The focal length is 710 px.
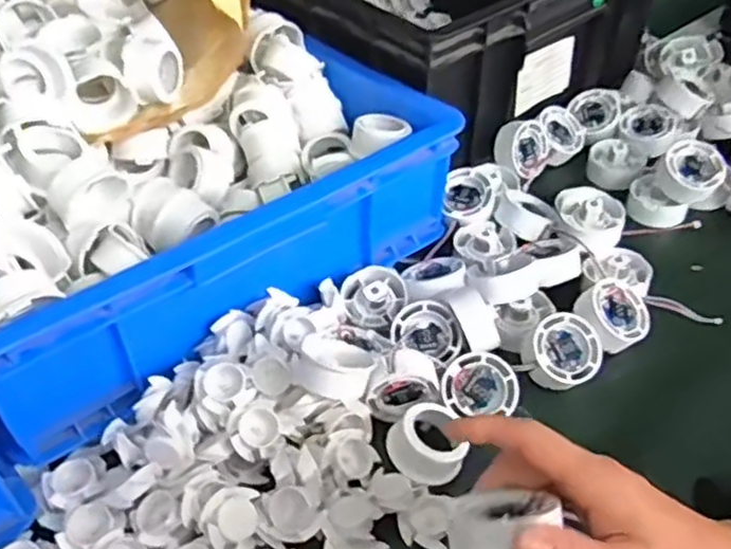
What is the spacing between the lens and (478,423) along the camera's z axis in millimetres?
352

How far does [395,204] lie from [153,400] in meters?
0.25

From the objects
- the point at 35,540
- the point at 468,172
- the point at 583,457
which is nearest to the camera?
the point at 583,457

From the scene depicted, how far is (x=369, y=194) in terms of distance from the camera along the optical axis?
0.56m

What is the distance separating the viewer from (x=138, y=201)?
21.66 inches

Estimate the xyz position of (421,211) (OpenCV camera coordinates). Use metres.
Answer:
(0.049, -0.054, 0.632)

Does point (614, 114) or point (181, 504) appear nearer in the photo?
point (181, 504)

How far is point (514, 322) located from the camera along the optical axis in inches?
22.51

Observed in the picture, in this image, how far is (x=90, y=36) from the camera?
63.7cm

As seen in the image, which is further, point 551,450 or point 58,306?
point 58,306

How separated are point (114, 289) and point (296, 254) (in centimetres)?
15.6

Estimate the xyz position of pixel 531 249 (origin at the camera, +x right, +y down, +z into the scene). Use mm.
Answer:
(144, -21, 624)

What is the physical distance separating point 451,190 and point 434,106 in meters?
0.09

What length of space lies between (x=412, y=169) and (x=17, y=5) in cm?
39.1

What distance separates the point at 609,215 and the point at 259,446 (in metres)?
0.36

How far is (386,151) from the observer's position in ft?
1.89

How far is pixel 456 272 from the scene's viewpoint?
58.4 centimetres

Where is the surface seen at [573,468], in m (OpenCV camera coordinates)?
(0.098, 0.091, 0.329)

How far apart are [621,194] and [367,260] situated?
263 mm

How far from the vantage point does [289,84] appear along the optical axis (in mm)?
645

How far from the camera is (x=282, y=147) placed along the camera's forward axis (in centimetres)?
63.3

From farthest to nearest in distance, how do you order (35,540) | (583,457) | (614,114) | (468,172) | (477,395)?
(614,114)
(468,172)
(477,395)
(35,540)
(583,457)

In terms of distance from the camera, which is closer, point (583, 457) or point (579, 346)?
point (583, 457)
